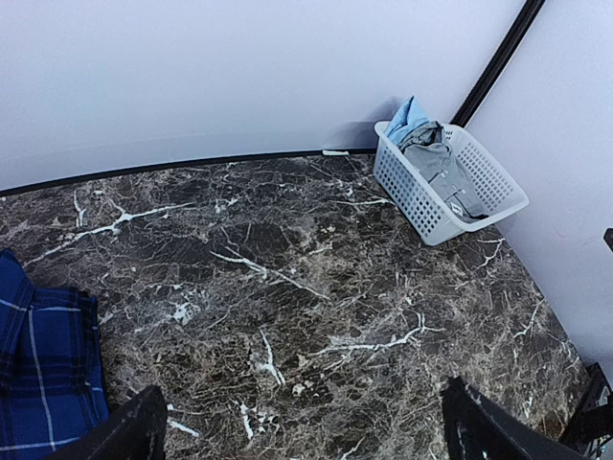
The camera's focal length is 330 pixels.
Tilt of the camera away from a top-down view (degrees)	44 degrees
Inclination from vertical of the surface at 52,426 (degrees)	62 degrees
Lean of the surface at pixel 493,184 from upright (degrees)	13 degrees
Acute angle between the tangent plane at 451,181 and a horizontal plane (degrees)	9 degrees
